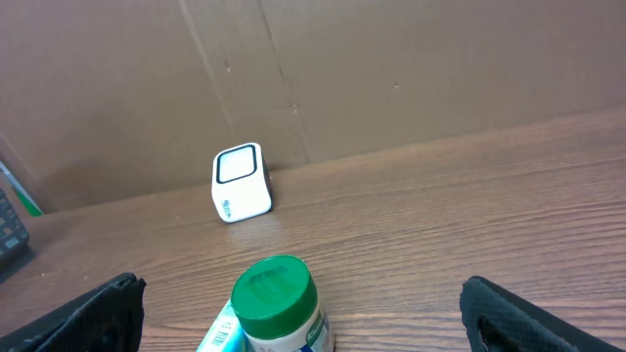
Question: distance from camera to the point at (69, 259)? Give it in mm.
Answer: 579

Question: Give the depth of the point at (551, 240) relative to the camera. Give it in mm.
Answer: 315

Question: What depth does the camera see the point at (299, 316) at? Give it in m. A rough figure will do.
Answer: 0.23

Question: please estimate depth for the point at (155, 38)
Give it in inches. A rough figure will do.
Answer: 23

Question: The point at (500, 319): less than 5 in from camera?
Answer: yes

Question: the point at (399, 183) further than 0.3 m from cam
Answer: yes

